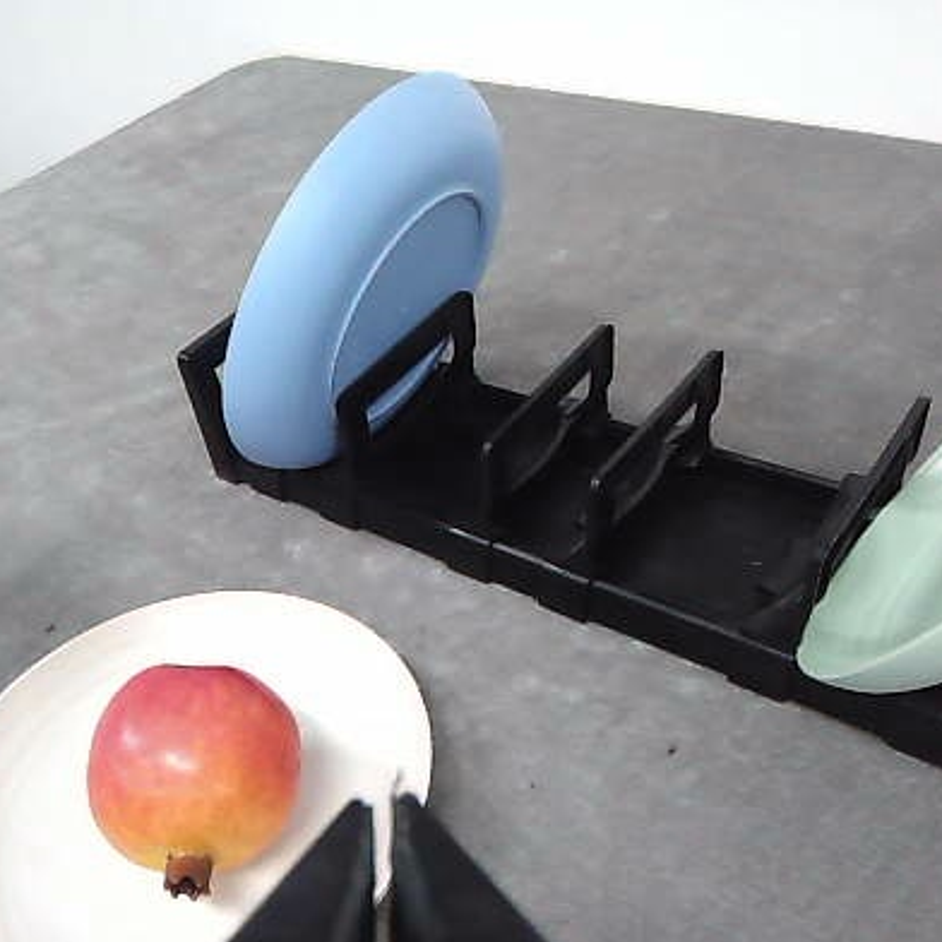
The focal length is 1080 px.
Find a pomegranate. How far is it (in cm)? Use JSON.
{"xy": [193, 770], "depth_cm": 38.3}
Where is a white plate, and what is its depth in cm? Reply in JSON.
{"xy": [34, 899], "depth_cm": 41.4}
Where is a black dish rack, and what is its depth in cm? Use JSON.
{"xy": [623, 517], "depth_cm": 49.0}
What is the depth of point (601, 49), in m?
0.852
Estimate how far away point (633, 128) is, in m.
0.822
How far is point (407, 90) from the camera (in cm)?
44.9
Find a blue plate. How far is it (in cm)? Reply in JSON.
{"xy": [373, 267], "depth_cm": 45.7}
